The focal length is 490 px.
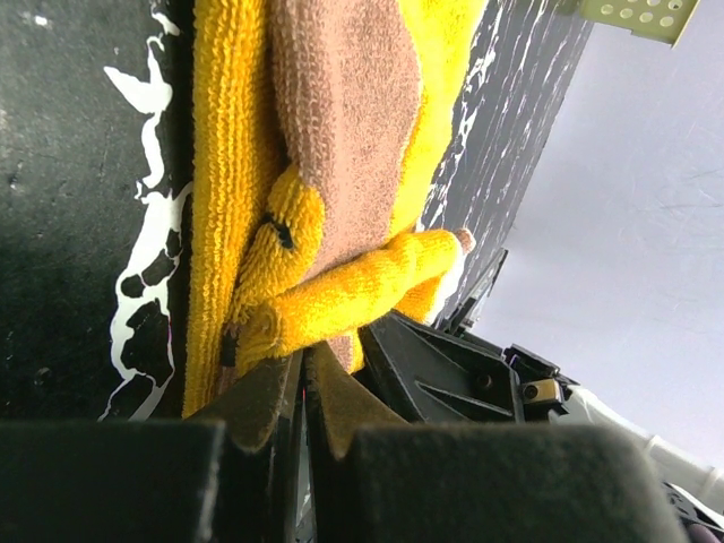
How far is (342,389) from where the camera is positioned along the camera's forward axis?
3.72 inches

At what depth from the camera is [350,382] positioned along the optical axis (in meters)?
0.099

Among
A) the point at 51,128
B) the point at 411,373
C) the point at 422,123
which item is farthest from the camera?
the point at 411,373

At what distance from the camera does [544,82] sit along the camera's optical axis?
1.539ft

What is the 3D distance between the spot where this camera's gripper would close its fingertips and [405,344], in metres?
0.052

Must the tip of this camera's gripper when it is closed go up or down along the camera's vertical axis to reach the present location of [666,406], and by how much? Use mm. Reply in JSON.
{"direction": "down", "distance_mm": 198}

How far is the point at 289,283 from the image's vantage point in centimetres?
11.4

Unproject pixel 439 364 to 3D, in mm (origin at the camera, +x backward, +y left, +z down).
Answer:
(-199, -30, 37)

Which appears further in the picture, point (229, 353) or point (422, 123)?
point (422, 123)

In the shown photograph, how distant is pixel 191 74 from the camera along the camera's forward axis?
0.082 meters

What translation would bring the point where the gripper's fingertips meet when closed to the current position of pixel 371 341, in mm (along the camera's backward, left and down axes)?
(-25, -22, 4)

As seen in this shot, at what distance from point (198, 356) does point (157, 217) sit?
0.037m

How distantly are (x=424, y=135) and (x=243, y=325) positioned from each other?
0.278 ft

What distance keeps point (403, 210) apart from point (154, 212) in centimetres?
9.7

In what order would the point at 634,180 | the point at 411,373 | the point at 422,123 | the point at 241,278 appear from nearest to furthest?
the point at 241,278 → the point at 422,123 → the point at 411,373 → the point at 634,180

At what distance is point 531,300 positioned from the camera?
865mm

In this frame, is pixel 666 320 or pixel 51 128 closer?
pixel 51 128

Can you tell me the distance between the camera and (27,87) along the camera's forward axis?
58mm

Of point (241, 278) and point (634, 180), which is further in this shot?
point (634, 180)

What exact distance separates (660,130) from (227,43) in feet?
2.498

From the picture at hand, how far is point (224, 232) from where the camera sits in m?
0.097

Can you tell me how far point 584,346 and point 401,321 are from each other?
2.508 feet

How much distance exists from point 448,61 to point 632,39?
0.651m

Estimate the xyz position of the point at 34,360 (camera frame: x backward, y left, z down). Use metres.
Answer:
(-0.075, 0.054, 0.015)

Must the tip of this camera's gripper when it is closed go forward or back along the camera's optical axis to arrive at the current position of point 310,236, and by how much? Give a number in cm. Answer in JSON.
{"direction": "back", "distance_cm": 4.0}

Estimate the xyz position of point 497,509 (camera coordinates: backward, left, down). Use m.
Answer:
(-0.031, -0.008, 0.015)

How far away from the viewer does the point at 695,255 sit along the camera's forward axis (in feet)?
2.423
